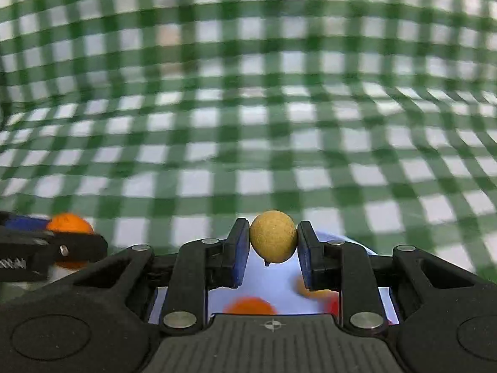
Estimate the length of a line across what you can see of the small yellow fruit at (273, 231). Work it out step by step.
True span ≈ 2.4 cm
Opposite edges: (273, 210), (273, 262)
Span in pixels = 262 - 210 = 52 px
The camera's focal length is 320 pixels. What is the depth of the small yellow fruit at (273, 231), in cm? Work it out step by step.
Distance from the camera = focal length · true span / span in pixels = 320 · 2.4 / 52 = 14.8 cm
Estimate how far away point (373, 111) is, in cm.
40.3
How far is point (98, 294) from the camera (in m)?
0.06
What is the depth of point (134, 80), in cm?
44.5
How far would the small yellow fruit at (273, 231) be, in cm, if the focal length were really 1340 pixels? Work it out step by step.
Distance from the camera = focal length · true span / span in pixels = 1340 · 2.4 / 52 = 61.8 cm
